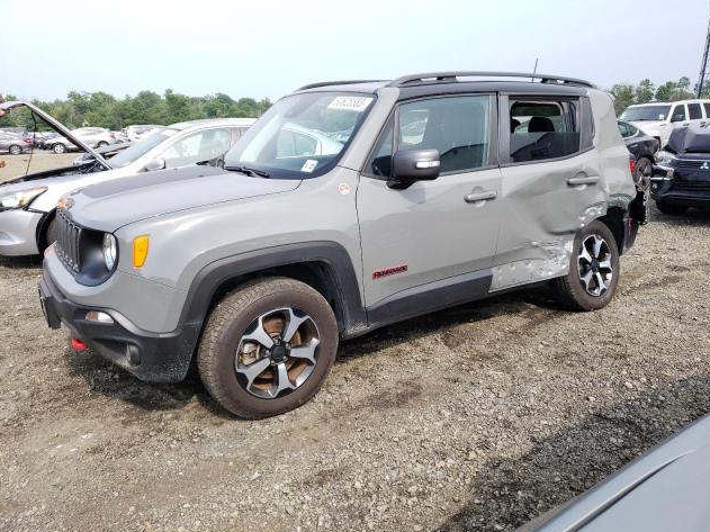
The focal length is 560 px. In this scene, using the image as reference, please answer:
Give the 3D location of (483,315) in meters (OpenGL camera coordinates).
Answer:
(1.08, -0.42, -4.68)

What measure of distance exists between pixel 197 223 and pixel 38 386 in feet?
5.99

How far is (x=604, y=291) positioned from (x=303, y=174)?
9.45ft

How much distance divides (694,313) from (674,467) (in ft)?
12.0

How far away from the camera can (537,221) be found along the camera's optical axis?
4068 millimetres

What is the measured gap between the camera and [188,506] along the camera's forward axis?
8.18 feet

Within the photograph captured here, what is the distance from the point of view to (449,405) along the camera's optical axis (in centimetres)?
328

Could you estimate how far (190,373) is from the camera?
3719mm

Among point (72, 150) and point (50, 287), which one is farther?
point (72, 150)

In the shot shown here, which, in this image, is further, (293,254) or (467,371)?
(467,371)

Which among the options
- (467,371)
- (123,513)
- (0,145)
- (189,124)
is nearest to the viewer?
(123,513)

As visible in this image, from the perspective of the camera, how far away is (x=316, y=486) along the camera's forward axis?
8.54ft

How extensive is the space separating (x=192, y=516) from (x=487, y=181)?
2.66 metres

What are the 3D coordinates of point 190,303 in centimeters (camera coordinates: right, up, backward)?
(-82, -18, -277)

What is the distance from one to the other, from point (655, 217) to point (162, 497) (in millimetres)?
8756

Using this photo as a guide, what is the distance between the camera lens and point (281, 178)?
333cm

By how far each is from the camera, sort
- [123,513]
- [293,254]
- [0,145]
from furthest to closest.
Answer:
[0,145]
[293,254]
[123,513]

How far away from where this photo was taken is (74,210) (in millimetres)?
3233

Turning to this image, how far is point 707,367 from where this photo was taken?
364 centimetres

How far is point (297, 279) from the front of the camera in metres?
3.26

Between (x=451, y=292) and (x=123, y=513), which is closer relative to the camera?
(x=123, y=513)

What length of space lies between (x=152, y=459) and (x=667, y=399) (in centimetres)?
290

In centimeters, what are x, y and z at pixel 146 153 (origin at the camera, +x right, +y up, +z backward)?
(-251, 136, -671)
